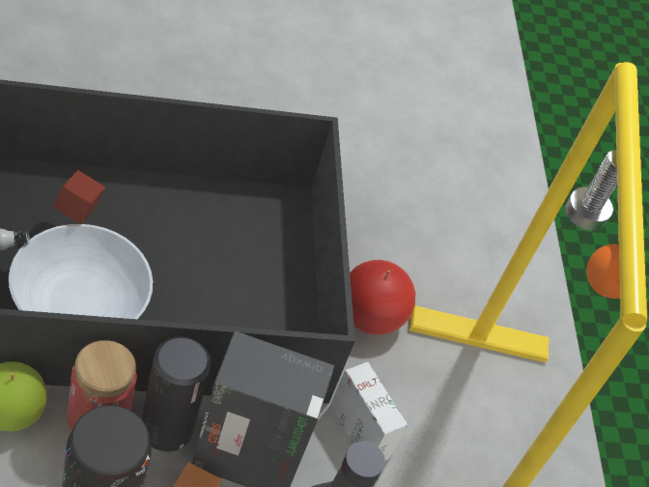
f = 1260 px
Distance from the cube at x=79, y=197 to the bolt at x=595, y=197? [centimetres] Number only.
55

Give me the range from the camera to the can at x=175, y=392. [centimetres] Number only.
116

What's the depth of the cube at x=79, y=197 in this frame? [centimetres] Number only.
132

